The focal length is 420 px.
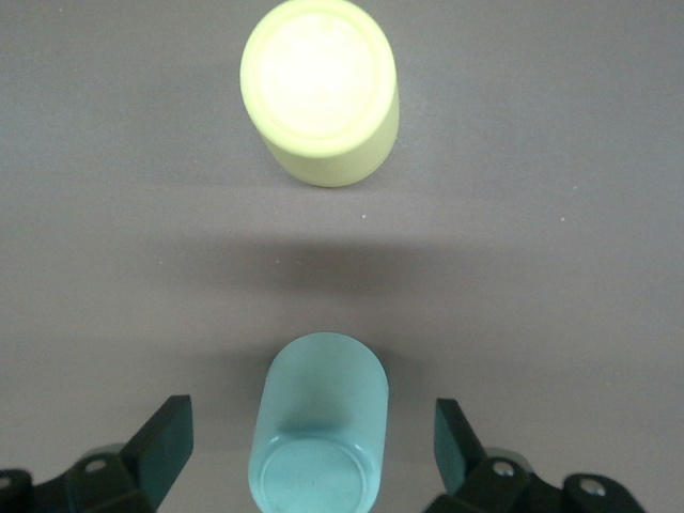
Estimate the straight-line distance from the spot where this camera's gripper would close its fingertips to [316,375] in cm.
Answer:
3.5

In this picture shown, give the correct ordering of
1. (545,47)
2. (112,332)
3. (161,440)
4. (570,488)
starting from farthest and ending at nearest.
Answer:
(112,332) > (545,47) > (161,440) > (570,488)

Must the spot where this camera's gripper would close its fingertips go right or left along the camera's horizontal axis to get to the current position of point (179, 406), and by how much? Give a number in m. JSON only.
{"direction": "left", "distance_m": 0.045}

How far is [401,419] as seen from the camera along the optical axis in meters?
0.25

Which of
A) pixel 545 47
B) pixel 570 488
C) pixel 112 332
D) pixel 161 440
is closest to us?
pixel 570 488

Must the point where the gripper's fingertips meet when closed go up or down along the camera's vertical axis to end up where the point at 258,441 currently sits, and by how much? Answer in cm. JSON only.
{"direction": "down", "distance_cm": 2.0}

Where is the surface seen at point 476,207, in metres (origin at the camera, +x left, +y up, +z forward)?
(-0.074, 0.028, 0.233)

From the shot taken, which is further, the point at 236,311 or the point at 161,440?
the point at 236,311

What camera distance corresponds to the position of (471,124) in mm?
227

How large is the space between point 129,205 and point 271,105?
5.31 inches

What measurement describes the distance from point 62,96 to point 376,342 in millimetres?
227

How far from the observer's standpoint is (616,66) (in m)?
0.22

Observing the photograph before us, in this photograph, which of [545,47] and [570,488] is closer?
[570,488]

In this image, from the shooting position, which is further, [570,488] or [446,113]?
[446,113]

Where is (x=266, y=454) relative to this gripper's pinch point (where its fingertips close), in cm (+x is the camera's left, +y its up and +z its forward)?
(2.1, -2.1, 0.4)

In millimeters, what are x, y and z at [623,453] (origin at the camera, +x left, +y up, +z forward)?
(-172, -121, 253)

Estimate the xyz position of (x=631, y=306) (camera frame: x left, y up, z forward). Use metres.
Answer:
(-0.167, -0.028, 0.239)

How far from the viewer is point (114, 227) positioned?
0.24 meters

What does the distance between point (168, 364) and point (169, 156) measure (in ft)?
0.41

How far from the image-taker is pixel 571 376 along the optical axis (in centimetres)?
24.6

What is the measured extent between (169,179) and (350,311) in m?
0.13

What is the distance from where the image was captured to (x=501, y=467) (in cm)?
10.4

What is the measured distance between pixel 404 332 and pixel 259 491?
0.380ft

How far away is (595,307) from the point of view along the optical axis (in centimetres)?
24.0

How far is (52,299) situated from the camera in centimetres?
24.6

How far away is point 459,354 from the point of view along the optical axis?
24.6 centimetres

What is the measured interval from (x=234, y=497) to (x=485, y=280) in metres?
0.21
